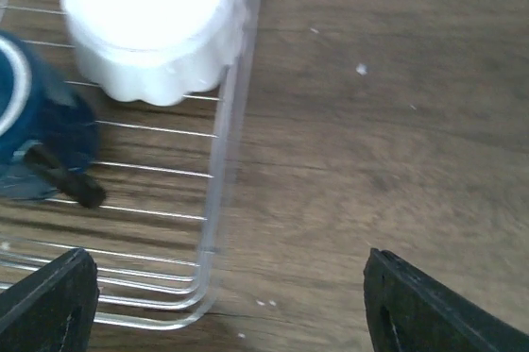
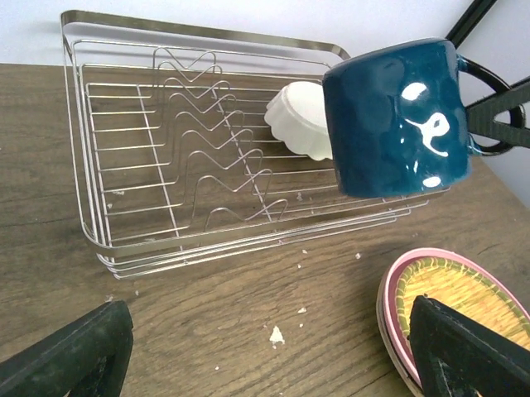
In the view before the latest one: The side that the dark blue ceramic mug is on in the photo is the left.
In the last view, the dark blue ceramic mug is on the right.
